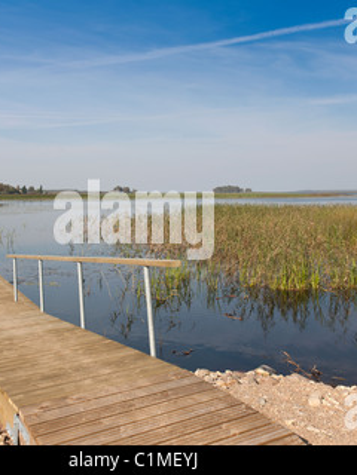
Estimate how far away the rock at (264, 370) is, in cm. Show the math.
Edges: (255, 370), (276, 373)
Physical span ≈ 32.6 cm
Span in the image = √((276 - 255)² + (373 - 370)²) = 21 px
Focal length ≈ 440 px
Depth = focal length × physical span / span in the image = 440 × 32.6 / 21 = 683.0 cm
